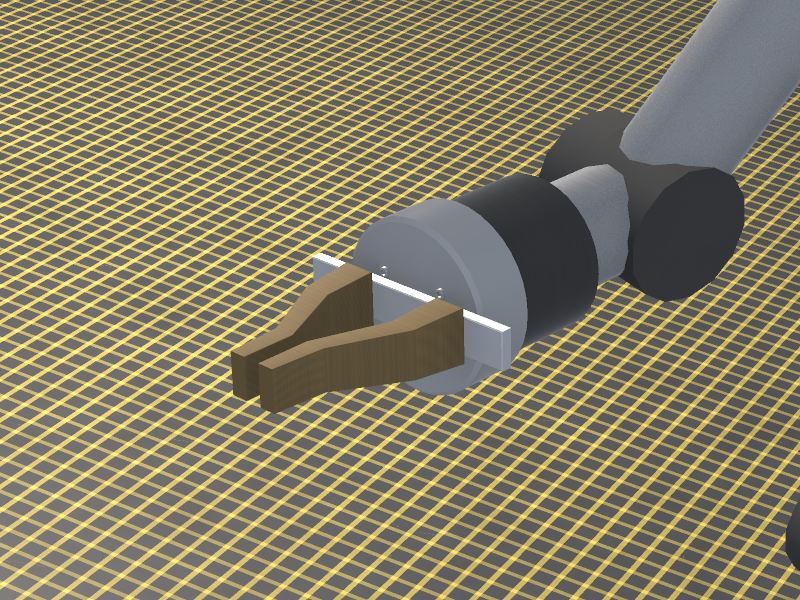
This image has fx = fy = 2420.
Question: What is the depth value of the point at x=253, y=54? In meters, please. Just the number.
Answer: 2.22

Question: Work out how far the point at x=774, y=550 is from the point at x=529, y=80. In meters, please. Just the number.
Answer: 0.80

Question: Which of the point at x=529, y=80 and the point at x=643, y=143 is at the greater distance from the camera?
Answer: point at x=529, y=80

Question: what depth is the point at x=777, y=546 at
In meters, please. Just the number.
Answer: 1.54

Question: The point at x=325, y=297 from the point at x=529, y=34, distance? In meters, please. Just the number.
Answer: 1.35

